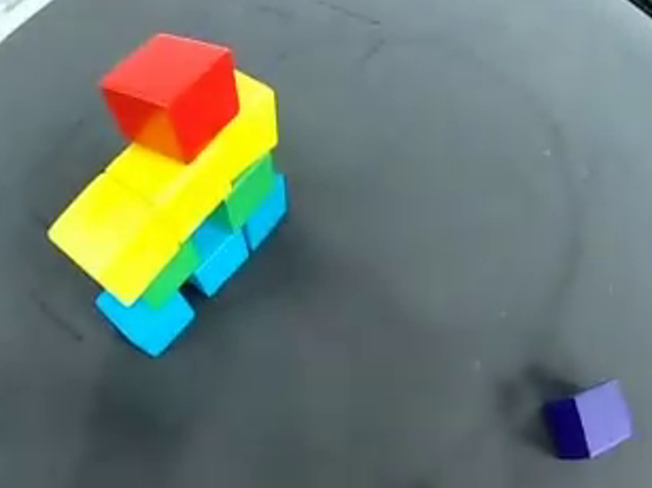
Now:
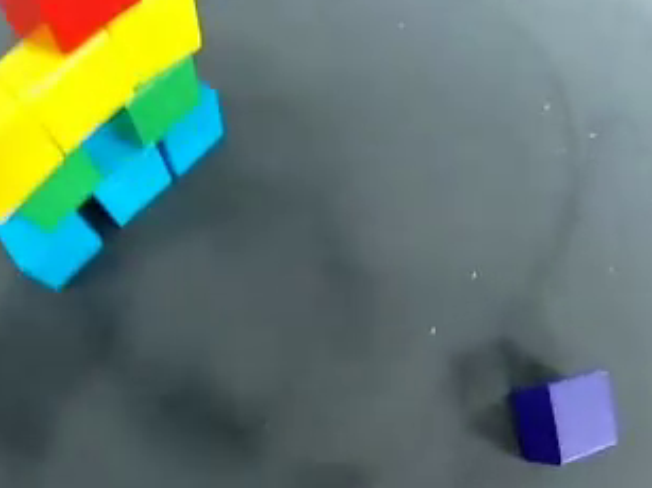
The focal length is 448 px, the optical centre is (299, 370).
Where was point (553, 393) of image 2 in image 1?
[577, 402]
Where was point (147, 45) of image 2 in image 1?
[242, 149]
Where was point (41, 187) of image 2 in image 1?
[160, 274]
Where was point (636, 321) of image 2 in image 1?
[637, 331]
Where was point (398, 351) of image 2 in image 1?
[452, 382]
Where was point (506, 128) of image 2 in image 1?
[516, 179]
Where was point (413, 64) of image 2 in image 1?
[432, 129]
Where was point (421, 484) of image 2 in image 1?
[481, 487]
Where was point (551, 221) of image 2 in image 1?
[560, 258]
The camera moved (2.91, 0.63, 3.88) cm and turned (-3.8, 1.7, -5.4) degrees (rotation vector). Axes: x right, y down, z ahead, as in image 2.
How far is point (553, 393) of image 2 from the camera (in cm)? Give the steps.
In image 1: (577, 402)
Lens distortion: too large to triangulate
Depth by eye ≈ 14.0 cm
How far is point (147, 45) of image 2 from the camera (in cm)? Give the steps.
In image 1: (242, 149)
Lens distortion: too large to triangulate
Depth by eye ≈ 10.4 cm
